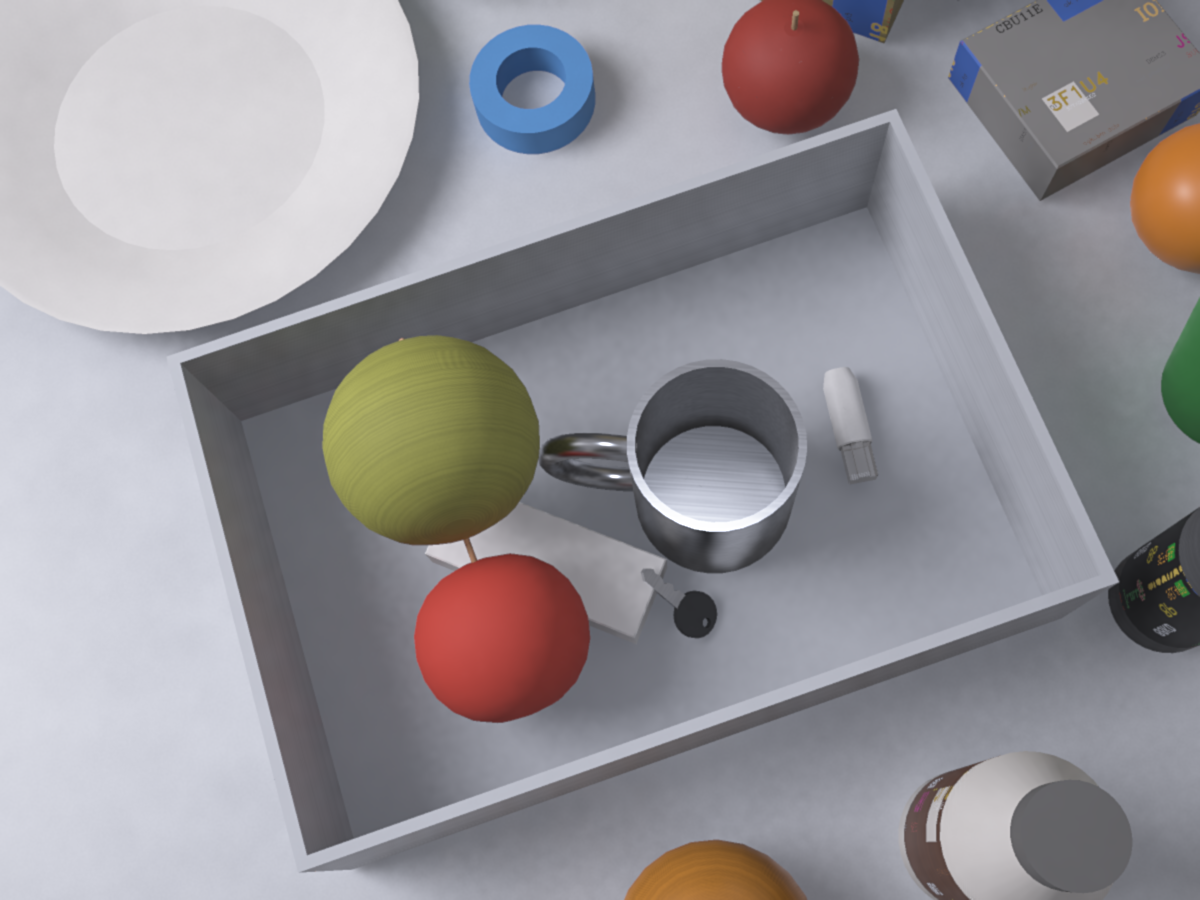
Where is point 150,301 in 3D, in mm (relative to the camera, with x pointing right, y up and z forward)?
(-198, 65, 582)

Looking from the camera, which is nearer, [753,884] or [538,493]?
[753,884]

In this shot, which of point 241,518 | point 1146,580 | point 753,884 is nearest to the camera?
point 753,884

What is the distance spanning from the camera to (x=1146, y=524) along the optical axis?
0.539 m

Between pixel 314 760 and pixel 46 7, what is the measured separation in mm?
387

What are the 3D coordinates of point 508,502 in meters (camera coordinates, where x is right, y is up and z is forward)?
(-0.033, -0.019, 0.476)

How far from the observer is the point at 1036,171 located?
57.2 centimetres

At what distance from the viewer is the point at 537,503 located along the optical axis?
55.6 centimetres

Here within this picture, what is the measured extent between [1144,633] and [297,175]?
41.4 cm

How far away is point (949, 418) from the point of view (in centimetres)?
55.5

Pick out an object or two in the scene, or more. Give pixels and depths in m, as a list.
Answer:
- key [685, 606]: 0.528 m

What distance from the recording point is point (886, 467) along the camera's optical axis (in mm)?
550

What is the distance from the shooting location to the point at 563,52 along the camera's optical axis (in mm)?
600

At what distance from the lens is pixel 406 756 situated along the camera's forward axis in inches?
20.84

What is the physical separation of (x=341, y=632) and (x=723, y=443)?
17.7 centimetres

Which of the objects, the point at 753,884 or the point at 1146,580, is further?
the point at 1146,580

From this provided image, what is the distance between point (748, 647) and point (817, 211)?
191 mm

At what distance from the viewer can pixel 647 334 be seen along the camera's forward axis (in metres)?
0.575
